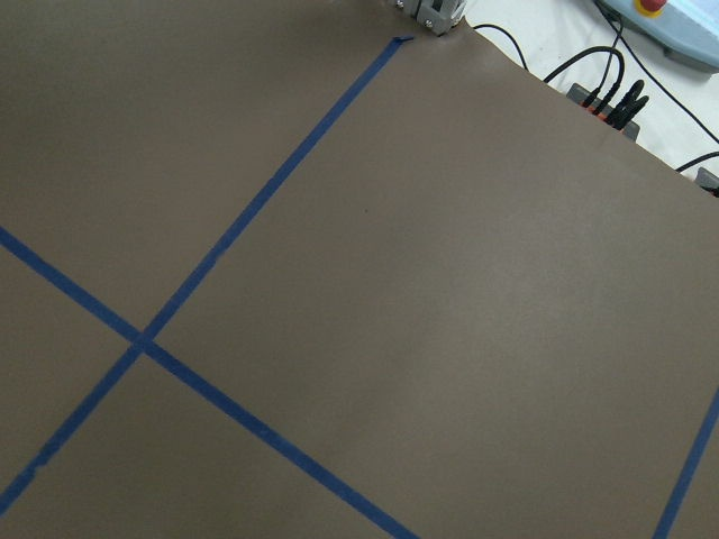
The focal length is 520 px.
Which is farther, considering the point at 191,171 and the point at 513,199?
the point at 513,199

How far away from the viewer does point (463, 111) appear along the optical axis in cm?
45.5

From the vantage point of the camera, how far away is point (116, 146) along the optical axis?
40.4 centimetres

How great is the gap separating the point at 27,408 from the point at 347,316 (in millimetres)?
226

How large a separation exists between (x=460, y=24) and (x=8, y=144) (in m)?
0.39

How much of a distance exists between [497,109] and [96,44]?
13.47 inches

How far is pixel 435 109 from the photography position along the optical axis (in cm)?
45.1

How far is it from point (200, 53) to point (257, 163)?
111 millimetres

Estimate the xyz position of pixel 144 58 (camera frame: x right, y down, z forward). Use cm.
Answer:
(-17.8, -17.2, 42.7)

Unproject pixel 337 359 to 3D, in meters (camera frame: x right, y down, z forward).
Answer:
(-0.017, 0.068, 0.383)

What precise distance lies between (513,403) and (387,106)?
0.27 meters

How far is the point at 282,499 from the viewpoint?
13.92 inches

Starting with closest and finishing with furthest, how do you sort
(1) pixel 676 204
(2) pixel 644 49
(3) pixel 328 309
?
(3) pixel 328 309 → (1) pixel 676 204 → (2) pixel 644 49

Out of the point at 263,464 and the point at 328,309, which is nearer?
the point at 263,464

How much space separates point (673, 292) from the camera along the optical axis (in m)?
0.44

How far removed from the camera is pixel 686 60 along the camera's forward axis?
0.64 m

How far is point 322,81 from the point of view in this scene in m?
0.44

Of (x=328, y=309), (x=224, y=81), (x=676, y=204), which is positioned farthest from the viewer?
(x=676, y=204)

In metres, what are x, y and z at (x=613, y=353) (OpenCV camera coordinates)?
(0.202, 0.068, 0.415)

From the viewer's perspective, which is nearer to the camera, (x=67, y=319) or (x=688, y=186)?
(x=67, y=319)

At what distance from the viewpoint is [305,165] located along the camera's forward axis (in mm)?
421

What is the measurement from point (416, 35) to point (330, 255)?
0.22m

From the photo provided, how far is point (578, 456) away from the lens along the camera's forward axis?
38.9cm
